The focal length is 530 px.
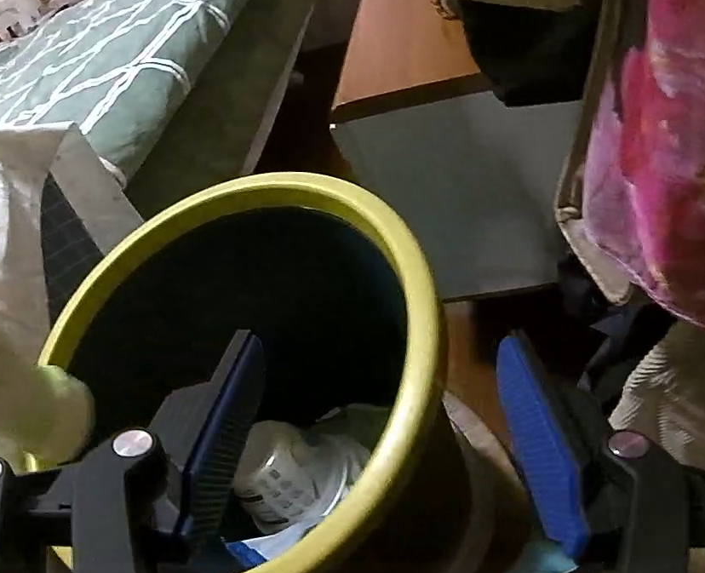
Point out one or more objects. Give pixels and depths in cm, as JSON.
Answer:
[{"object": "white cup", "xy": [278, 475], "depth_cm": 34.9}]

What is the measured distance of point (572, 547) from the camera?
6.5 cm

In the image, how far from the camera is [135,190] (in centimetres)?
87.3

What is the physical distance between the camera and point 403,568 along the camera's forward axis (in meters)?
0.383

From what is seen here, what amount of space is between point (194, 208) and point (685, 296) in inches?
10.58

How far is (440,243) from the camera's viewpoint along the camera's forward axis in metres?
0.715

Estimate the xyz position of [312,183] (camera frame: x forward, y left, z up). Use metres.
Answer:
(0.279, 0.022, 0.055)

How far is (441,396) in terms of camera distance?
18.7 cm

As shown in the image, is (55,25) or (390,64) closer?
(390,64)

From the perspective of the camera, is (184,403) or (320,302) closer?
(184,403)

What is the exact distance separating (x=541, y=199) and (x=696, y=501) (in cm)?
60.4

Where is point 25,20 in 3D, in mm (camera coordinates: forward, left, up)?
(2707, 2276, 1704)

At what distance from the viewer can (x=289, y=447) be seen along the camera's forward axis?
362 mm

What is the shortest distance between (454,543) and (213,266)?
291 mm

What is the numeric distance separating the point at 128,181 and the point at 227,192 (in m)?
0.645

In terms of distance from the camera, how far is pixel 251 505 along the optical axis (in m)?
0.357

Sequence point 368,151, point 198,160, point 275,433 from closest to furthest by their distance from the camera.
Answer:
point 275,433
point 368,151
point 198,160

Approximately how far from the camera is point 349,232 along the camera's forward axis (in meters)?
0.275
